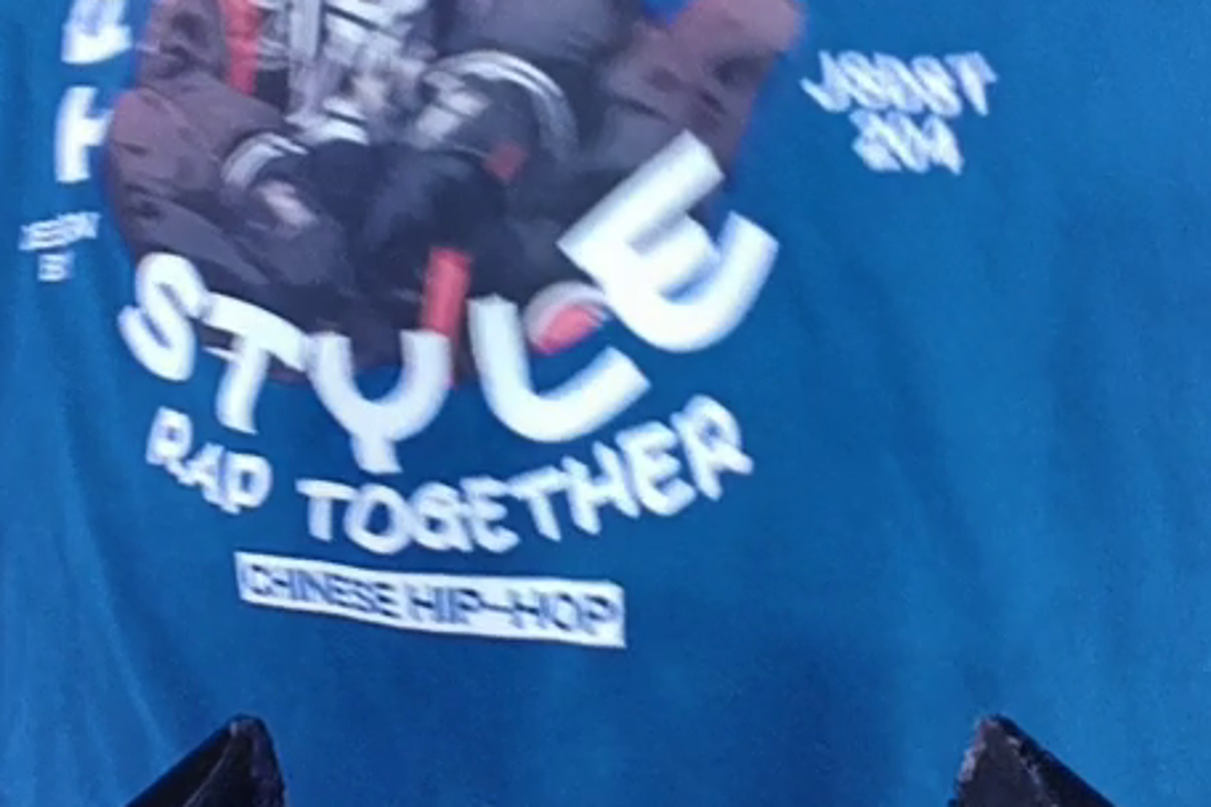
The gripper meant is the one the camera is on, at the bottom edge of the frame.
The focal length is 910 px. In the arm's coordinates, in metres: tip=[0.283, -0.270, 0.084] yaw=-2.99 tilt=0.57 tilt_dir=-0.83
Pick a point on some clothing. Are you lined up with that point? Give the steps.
Clothing: pixel (774, 346)
Spot straight below the gripper: (739, 627)
Error right in the image ≈ 0.005 m
Error up in the image ≈ 0.049 m
Image right, in the arm's axes = (cos(yaw), sin(yaw)) = (cos(-2.99), sin(-2.99)) = (-0.989, -0.151)
Image up, in the arm's axes = (-sin(yaw), cos(yaw)) = (0.151, -0.989)
Move = error right × image right + error up × image up = 0.005 × (-0.989, -0.151) + 0.049 × (0.151, -0.989) = (0.002, -0.049) m
Target = tip + move = (0.283, -0.270) + (0.002, -0.049) = (0.285, -0.319) m
Length of the move = √(0.002² + (-0.049)²) = 0.049 m
Lined up (within 0.02 m)? 0.049 ≥ 0.02, so no
